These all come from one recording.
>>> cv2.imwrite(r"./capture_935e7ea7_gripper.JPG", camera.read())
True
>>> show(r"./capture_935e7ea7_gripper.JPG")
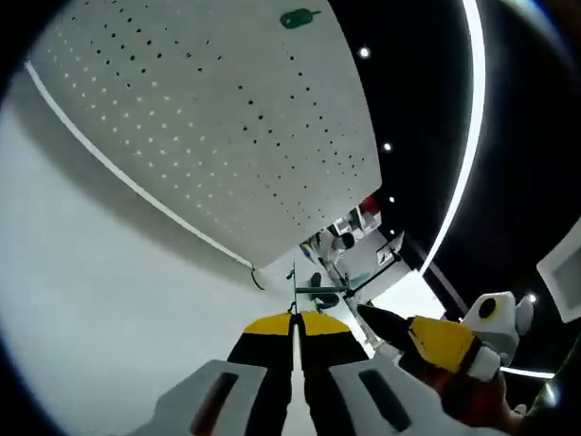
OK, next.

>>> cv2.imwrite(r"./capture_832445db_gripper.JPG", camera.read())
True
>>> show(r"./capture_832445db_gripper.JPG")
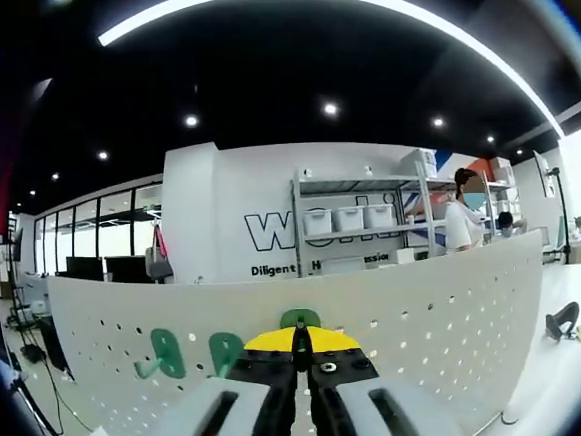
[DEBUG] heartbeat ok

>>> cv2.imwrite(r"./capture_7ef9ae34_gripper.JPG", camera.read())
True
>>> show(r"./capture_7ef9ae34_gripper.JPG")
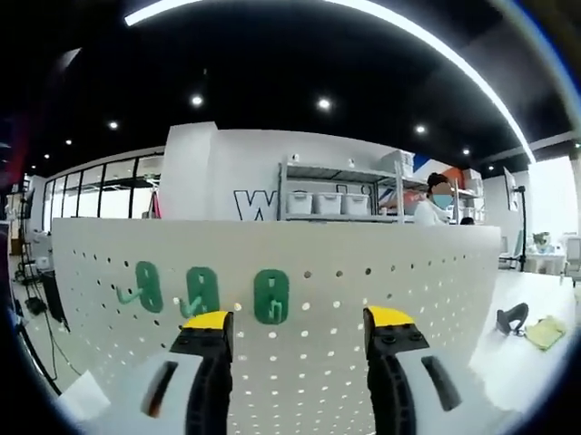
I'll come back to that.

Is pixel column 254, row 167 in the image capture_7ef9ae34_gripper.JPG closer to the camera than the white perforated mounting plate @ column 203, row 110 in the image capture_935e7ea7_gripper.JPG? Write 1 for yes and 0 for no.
0
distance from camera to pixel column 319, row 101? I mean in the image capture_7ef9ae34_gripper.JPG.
2313 mm
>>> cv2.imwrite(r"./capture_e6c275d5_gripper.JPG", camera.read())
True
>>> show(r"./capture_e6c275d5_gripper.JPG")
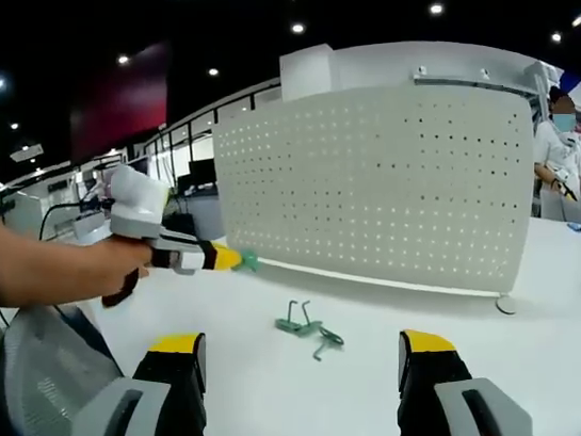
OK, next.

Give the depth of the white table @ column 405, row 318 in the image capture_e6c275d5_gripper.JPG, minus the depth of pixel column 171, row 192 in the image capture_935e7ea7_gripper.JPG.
43 mm
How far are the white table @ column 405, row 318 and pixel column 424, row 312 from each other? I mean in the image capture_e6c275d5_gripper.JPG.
38 mm
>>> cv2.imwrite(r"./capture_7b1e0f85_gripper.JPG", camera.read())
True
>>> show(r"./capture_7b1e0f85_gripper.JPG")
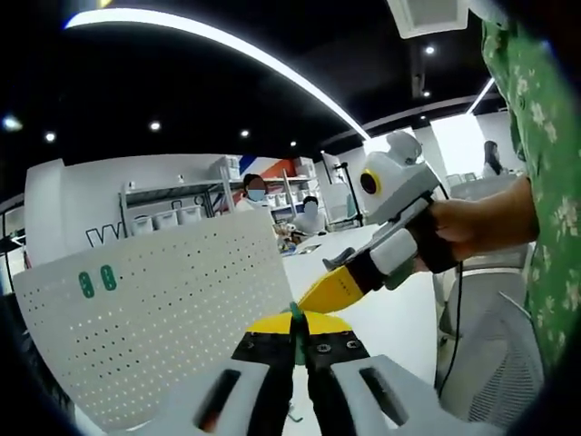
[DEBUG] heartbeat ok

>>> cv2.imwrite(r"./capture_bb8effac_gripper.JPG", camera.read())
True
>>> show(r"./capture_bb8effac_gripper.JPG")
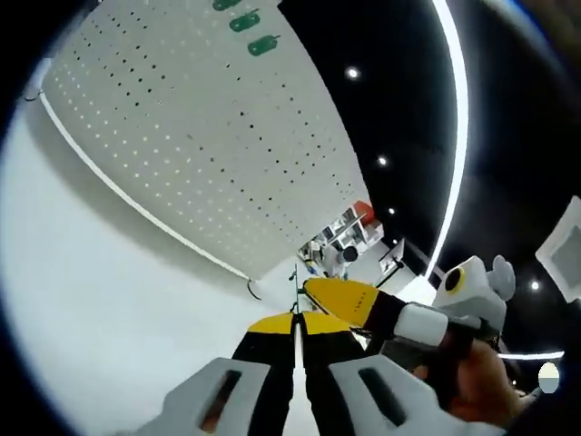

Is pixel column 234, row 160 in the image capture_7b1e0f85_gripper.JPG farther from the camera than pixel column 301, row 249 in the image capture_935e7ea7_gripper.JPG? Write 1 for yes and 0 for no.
1
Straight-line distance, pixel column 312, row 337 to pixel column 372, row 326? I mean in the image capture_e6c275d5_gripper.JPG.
93 mm
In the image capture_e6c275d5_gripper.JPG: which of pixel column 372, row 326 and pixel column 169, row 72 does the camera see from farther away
pixel column 169, row 72
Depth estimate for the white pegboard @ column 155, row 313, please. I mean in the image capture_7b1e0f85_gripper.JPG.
255 mm
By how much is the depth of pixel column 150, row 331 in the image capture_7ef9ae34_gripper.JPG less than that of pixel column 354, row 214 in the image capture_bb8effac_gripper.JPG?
3612 mm
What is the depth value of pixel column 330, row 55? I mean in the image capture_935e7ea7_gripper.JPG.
206 mm
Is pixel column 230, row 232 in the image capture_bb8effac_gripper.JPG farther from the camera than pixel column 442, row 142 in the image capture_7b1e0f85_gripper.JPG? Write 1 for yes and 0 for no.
0
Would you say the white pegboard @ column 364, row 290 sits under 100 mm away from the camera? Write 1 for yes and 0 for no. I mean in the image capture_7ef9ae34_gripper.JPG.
0
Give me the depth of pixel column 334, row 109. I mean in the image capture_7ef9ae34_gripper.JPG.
2457 mm
